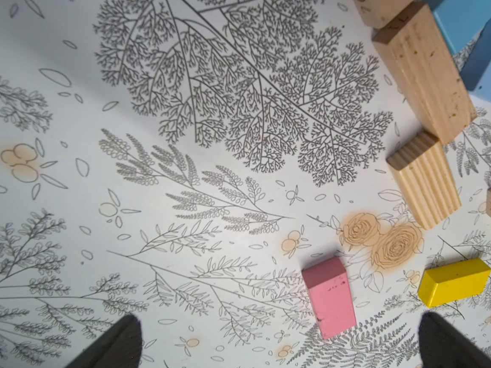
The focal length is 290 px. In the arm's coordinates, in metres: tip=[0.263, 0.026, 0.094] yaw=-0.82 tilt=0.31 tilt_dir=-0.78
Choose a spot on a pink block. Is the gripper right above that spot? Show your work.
Pink block: at (332, 297)
Spot straight below the gripper: (233, 196)
Error right in the picture ~ 0.061 m
Error up in the picture ~ -0.080 m
Picture right, in the arm's axes = (cos(yaw), sin(yaw)) = (cos(-0.82), sin(-0.82)) = (0.682, -0.731)
Picture up, in the arm's axes = (-sin(yaw), cos(yaw)) = (0.731, 0.682)
Move = error right * picture right + error up * picture up = 0.061 * (0.682, -0.731) + (-0.080) * (0.731, 0.682) = (-0.017, -0.099) m
New position = tip + move = (0.263, 0.026) + (-0.017, -0.099) = (0.246, -0.073) m
Distance to move = sqrt((-0.017)**2 + (-0.099)**2) = 0.100 m
Lined up (within 0.02 m)? 0.100 >= 0.02, so no
